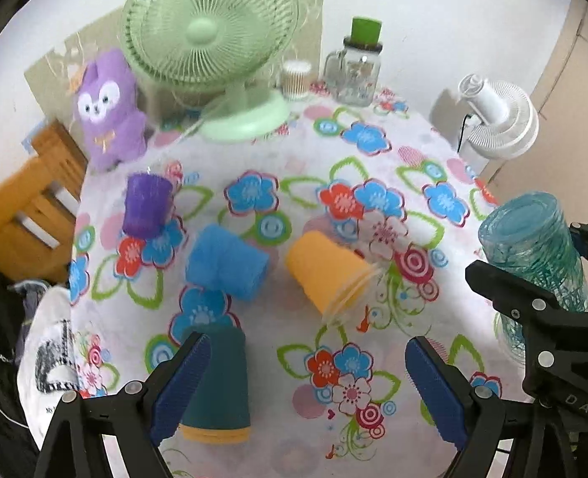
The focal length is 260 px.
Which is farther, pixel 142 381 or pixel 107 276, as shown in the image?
pixel 107 276

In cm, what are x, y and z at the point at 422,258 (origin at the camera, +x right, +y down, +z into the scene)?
(16.2, 2.2, 29.7)

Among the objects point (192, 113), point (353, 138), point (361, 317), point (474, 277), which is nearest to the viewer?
point (474, 277)

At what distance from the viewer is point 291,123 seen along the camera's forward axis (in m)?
0.429

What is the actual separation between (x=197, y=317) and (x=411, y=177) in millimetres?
359

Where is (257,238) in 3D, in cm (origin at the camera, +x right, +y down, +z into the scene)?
(-4.5, -0.1, 31.3)

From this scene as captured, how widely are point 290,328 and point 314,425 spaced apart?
0.107m

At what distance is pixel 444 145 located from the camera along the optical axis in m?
0.415

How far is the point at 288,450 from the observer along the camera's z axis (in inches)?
7.61

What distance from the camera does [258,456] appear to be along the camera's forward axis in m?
0.189

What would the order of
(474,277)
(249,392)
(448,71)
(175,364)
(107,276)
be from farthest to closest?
(448,71)
(107,276)
(249,392)
(474,277)
(175,364)

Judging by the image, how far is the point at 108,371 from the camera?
8.92 inches

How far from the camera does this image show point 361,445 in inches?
7.58

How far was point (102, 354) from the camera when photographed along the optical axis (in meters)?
0.237

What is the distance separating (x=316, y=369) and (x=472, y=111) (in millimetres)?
788

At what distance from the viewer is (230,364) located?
0.203 metres

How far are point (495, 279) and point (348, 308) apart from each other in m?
0.187

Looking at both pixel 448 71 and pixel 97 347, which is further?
pixel 448 71

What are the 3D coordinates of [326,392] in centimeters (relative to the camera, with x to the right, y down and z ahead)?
(3.2, 15.4, 22.5)

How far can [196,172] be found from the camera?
37.4 centimetres

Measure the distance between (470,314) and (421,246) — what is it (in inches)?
4.41

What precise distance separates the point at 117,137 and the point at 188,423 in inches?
17.37
